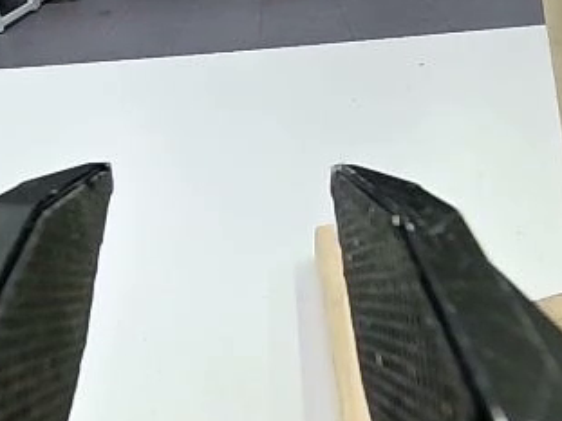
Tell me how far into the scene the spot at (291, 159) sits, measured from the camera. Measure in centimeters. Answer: Depth: 35.4 cm.
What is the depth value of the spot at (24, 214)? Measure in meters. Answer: Somewhere near 0.068 m.
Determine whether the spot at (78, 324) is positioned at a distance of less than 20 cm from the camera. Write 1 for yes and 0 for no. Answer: 1
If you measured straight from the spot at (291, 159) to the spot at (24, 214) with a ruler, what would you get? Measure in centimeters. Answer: Best guess: 29.0 cm.
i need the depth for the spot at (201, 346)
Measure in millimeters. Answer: About 232 mm from the camera.
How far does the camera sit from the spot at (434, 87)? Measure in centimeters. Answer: Close to 42.7 cm.
